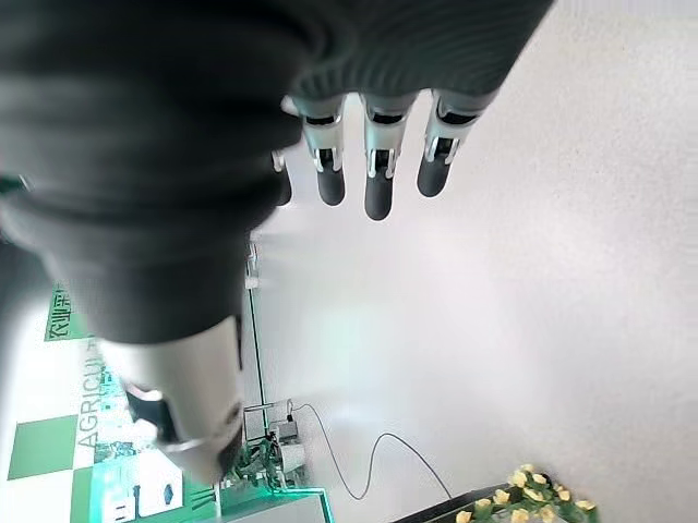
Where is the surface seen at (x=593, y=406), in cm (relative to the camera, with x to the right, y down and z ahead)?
(49.3, 24.3, 65.3)

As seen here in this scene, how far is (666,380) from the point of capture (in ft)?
1.797

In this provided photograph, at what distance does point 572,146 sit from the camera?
65.8cm

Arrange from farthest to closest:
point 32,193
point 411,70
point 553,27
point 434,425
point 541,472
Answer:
point 434,425 > point 541,472 > point 553,27 > point 411,70 > point 32,193

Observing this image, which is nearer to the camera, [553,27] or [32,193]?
[32,193]

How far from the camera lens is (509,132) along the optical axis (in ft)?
2.557

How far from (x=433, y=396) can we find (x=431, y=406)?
0.146 ft

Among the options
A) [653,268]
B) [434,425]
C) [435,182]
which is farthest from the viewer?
[434,425]

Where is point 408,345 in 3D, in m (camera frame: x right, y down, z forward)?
(0.270, 0.241, 1.228)

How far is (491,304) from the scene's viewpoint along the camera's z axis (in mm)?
868

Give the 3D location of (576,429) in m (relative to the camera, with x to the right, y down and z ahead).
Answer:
(0.485, 0.302, 0.688)

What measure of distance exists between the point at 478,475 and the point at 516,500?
0.299 meters

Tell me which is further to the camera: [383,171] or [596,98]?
[596,98]

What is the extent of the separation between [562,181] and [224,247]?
2.622ft

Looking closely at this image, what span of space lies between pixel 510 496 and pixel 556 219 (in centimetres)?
55.5

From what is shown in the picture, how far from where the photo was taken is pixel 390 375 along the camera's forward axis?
4.441ft

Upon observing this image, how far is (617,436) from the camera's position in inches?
24.26

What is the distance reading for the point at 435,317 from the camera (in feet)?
3.536

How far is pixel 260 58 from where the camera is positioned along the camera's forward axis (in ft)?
0.180

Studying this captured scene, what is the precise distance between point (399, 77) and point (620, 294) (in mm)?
720

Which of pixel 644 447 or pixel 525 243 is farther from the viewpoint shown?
pixel 525 243

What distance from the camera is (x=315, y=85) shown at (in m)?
0.084

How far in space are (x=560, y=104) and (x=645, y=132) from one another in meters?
0.169
